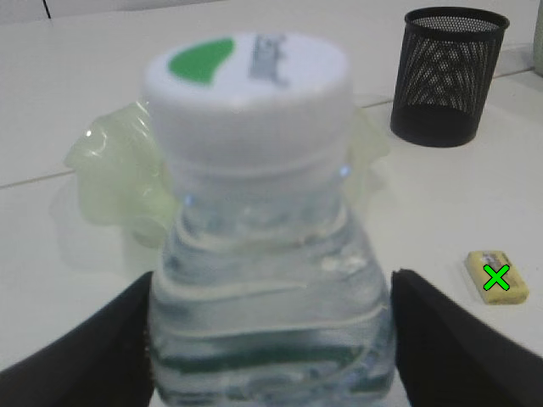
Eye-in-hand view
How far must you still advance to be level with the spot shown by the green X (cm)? About 10.6 centimeters.
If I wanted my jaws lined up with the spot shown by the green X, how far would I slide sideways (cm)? Right: 12.5 centimeters.
